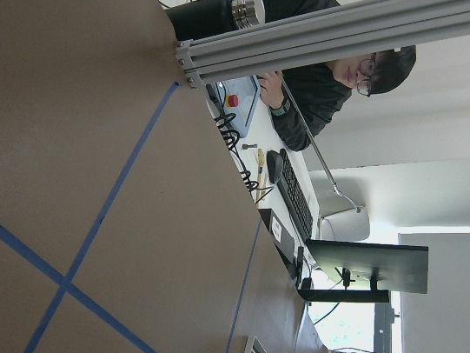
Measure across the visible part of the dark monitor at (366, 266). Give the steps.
True span ≈ 31.2 cm
Endpoints: (318, 263), (428, 270)
Span in pixels = √((428 - 318)² + (270 - 263)²) = 110 px
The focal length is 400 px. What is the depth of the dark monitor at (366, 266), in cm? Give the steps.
Distance = focal length · true span / span in pixels = 400 · 31.2 / 110 = 113.5 cm
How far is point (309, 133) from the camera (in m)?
1.447
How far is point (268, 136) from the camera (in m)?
1.308
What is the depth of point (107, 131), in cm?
47.2
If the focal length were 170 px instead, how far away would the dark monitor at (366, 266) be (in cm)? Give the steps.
Distance = focal length · true span / span in pixels = 170 · 31.2 / 110 = 48.2 cm
